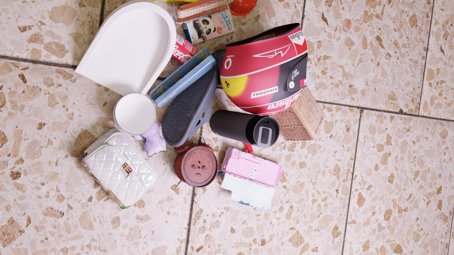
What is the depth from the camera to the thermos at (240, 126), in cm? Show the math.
Edges: (209, 123), (279, 134)
Real size parallel to the image plane ≈ 20.1 cm
Apparent size = sqrt((279 - 209)^2 + (134 - 123)^2) = 71 px
Focal length ≈ 390 px
Distance from the camera = focal length * real size / apparent size = 390 * 20.1 / 71 = 110.4 cm
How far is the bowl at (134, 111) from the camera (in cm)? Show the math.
Edges: (113, 113), (156, 113)
Real size parallel to the image plane ≈ 11.5 cm
Apparent size = 156 - 113 = 43 px
Distance from the camera = focal length * real size / apparent size = 390 * 11.5 / 43 = 104.3 cm
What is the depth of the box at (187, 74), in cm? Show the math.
Edges: (154, 100), (211, 55)
Real size parallel to the image plane ≈ 20.5 cm
Apparent size = sqrt((211 - 154)^2 + (100 - 55)^2) = 73 px
Distance from the camera = focal length * real size / apparent size = 390 * 20.5 / 73 = 109.5 cm
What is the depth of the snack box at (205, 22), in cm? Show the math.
Edges: (183, 33), (231, 17)
Real size parallel to the image plane ≈ 14.9 cm
Apparent size = sqrt((231 - 183)^2 + (33 - 17)^2) = 51 px
Distance from the camera = focal length * real size / apparent size = 390 * 14.9 / 51 = 113.9 cm
